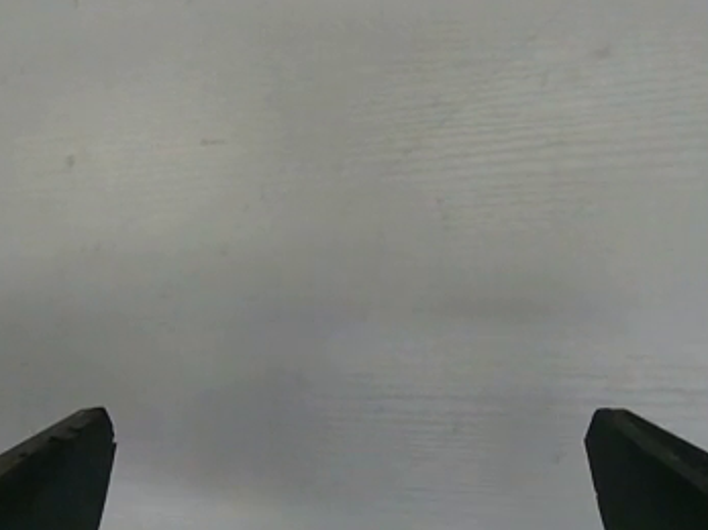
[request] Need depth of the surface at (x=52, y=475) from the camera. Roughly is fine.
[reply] Maybe 119 mm.
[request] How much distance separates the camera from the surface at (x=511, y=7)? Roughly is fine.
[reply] Somewhere near 291 mm.
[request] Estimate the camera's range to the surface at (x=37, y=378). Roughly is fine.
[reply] About 338 mm.
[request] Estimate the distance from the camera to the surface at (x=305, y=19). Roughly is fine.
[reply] 307 mm, roughly.
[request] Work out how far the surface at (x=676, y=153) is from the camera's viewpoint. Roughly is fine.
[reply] I'd say 283 mm.
